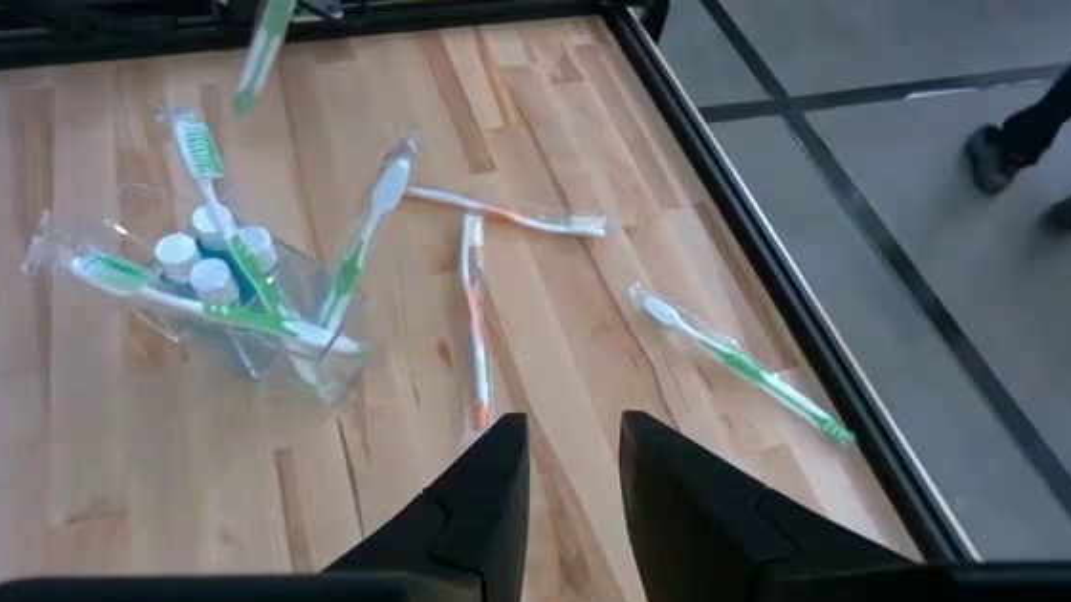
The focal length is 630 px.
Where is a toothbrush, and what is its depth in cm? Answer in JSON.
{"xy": [658, 308], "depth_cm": 49.4}
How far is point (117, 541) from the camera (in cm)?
37.0
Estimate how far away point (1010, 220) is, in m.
1.867
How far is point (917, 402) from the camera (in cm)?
149.6
